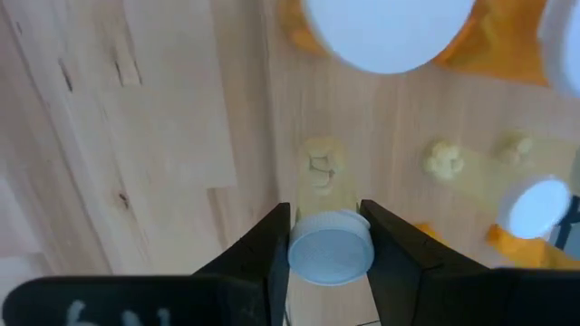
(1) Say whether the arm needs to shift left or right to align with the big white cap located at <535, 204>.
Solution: right
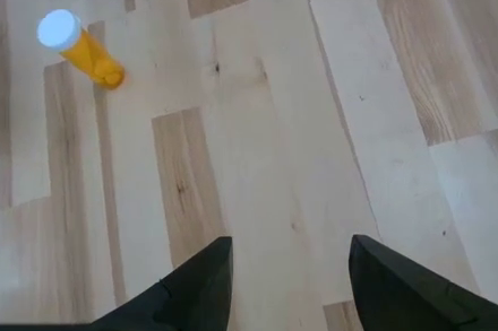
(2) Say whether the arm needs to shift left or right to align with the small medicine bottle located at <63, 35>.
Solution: left
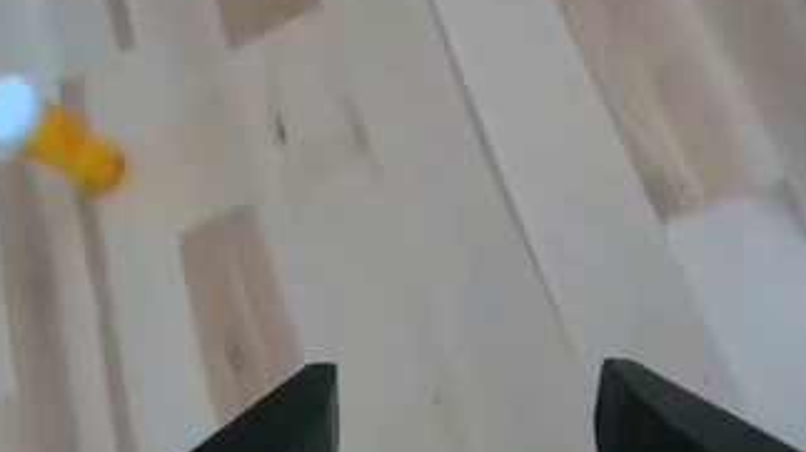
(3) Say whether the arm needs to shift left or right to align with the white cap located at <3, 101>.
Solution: left
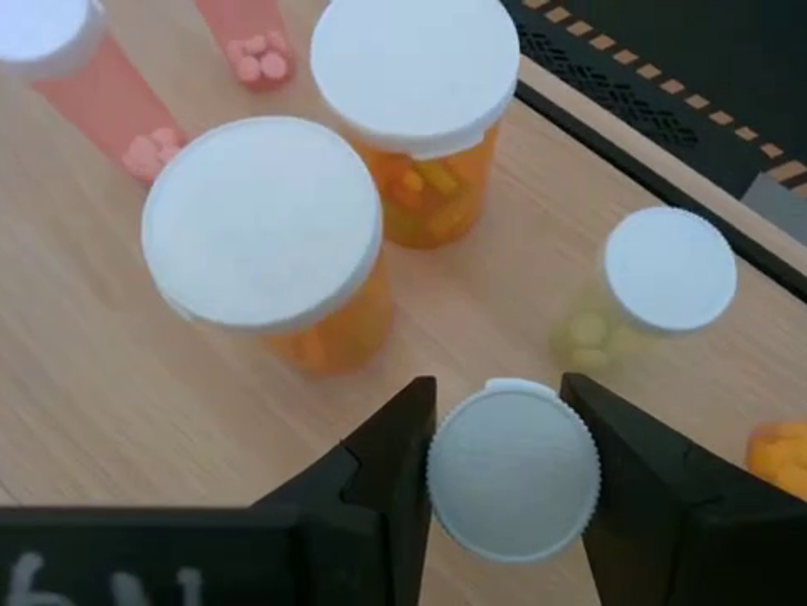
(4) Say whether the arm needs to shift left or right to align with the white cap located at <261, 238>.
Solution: left
